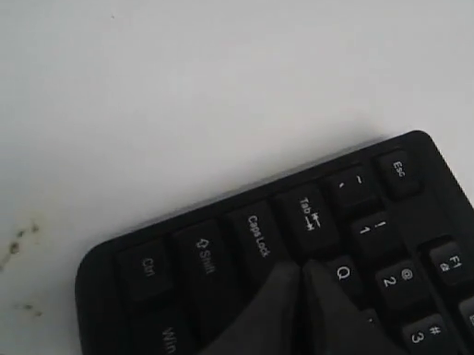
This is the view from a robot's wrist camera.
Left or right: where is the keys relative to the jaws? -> Right
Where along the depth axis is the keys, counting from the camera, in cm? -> Around 15.1 cm
